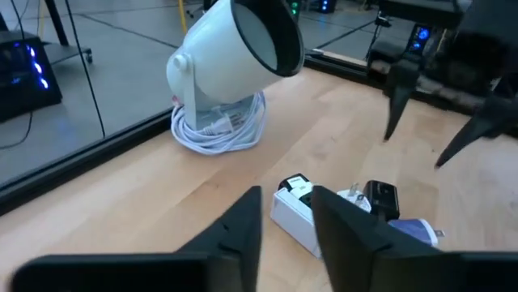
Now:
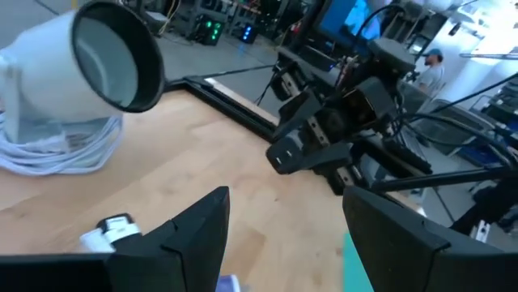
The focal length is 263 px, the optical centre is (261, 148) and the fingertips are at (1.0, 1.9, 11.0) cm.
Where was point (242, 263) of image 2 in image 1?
[422, 213]
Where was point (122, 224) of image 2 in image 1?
[301, 182]
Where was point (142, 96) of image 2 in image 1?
[283, 65]
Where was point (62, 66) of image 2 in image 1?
[233, 49]
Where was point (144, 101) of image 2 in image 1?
[289, 68]
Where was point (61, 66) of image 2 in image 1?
[231, 48]
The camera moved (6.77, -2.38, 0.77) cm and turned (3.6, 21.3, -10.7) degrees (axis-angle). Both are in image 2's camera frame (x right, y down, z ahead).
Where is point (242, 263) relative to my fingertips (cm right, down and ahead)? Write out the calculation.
In image 1: (422, 213)
Lens distortion: small
With the camera's turn undone = (422, 213) rotated by (-3.6, -21.3, 10.7) degrees = (296, 239)
Parallax in x = 296 - 242 = 54 px
Pixels from centre = 296 - 261 = 35 px
Depth = (focal length * move right - pixels from centre * move ahead) / parallax = (263 * 6.77 - 35 * 0.77) / 54 = (1780.51 - 26.95) / 54 = 1753.56 / 54 = 32.5 cm
Right of the camera = (x - centre x) * depth / focal length = (242 - 261) * 32.5 / 263 = -2.3 cm
Down from the camera = (y - centre y) * depth / focal length = (263 - 148) * 32.5 / 263 = 14.2 cm
From the fingertips = (right, down, depth) - fingertips = (-2.3, 14.2, 32.5) - (1.0, 1.9, 11.0) = (-3.3, 12.3, 21.5) cm
Between the fingers? no
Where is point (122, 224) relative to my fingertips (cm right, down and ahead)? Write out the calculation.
In image 1: (301, 182)
Lens distortion: small
With the camera's turn undone = (301, 182) rotated by (-3.6, -21.3, 10.7) degrees = (193, 198)
Parallax in x = 193 - 122 = 71 px
Pixels from centre = 193 - 261 = -68 px
Depth = (focal length * move right - pixels from centre * move ahead) / parallax = (263 * 6.77 - (-68) * 0.77) / 71 = (1780.51 - (-52.36)) / 71 = 1832.87 / 71 = 25.8 cm
Right of the camera = (x - centre x) * depth / focal length = (122 - 261) * 25.8 / 263 = -13.6 cm
Down from the camera = (y - centre y) * depth / focal length = (224 - 148) * 25.8 / 263 = 7.5 cm
From the fingertips = (right, down, depth) - fingertips = (-13.6, 7.5, 25.8) - (1.0, 1.9, 11.0) = (-14.6, 5.6, 14.8) cm
Between the fingers? no
